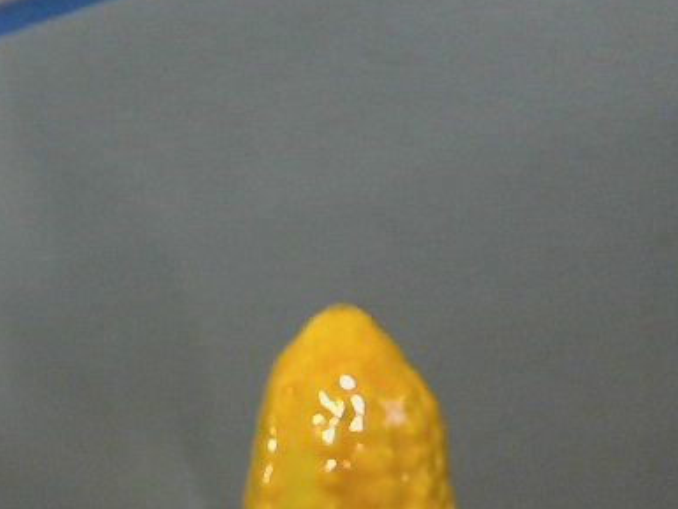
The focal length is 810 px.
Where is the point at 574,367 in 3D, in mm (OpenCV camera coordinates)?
(65, 31, 231)

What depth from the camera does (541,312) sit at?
0.232 meters

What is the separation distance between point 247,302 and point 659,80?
0.428 ft

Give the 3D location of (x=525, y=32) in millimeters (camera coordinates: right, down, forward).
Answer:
(52, -62, 234)

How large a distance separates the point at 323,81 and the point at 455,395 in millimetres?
99

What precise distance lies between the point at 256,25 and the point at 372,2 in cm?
3.5

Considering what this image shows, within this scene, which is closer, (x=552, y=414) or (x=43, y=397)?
(x=552, y=414)

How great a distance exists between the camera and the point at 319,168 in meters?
0.243

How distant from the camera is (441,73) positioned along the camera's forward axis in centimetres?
23.8

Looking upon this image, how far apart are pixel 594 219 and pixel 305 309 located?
0.085 meters

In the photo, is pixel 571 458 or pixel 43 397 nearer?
pixel 571 458

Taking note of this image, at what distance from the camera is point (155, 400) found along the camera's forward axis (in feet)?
0.823

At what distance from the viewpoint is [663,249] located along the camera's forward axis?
0.747ft

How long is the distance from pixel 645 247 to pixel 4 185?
196 millimetres

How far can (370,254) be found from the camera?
0.240 m

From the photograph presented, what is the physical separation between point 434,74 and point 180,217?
87 mm

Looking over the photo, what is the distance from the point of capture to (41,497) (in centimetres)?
25.7

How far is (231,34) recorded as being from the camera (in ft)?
0.813

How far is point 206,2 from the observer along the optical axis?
24.9 centimetres

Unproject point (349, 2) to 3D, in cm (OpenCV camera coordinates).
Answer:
(0.3, -7.4, 24.2)
